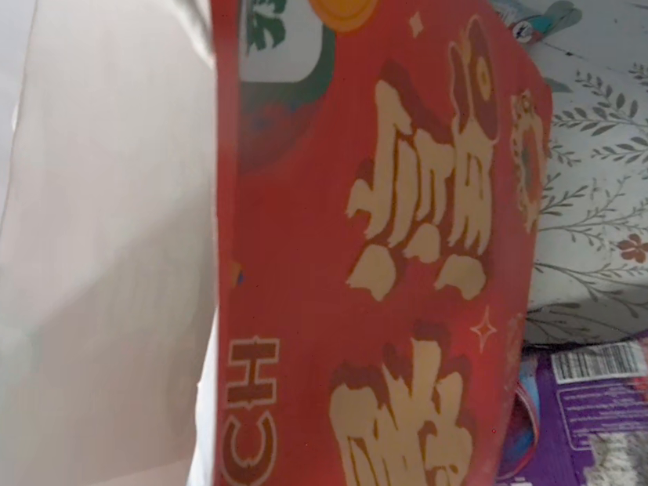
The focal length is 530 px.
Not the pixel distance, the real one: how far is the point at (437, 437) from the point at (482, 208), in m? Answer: 0.070 m
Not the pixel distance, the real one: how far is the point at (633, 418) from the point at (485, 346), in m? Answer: 0.110 m
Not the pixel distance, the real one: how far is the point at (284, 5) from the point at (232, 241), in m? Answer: 0.041 m
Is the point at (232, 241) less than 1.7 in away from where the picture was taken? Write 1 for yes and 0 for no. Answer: 0
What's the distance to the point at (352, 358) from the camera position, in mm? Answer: 121 mm
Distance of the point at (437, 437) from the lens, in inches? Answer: 6.6 in
